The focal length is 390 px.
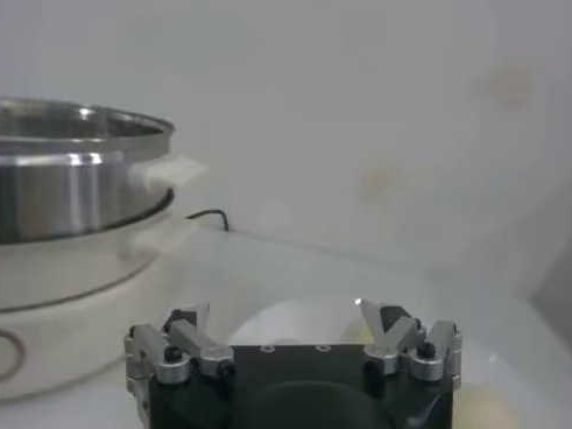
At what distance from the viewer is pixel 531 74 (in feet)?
1.833

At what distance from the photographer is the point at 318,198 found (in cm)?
66.5

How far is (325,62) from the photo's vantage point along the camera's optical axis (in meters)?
0.621

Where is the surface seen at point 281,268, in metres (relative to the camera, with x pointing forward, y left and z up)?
(0.612, 0.008, -0.087)

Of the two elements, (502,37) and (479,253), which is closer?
(502,37)

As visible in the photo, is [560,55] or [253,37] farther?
[253,37]

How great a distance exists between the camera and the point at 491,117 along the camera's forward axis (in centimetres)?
58.3

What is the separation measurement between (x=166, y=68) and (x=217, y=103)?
0.114 metres

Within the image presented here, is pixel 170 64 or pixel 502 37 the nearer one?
pixel 502 37

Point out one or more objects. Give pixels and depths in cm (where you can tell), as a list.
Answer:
- steamer (21,163)
- plate (295,316): 48.2 cm

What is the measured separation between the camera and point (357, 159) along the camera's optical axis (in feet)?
2.092

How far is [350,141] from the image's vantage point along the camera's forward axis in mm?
635

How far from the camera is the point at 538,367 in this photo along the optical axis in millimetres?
512

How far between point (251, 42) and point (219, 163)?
209mm

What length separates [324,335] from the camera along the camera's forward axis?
472 millimetres

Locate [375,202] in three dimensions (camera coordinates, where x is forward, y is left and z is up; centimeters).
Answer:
(64.8, -14.8, 2.0)

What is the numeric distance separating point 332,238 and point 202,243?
0.741ft

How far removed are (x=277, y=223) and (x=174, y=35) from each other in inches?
14.72
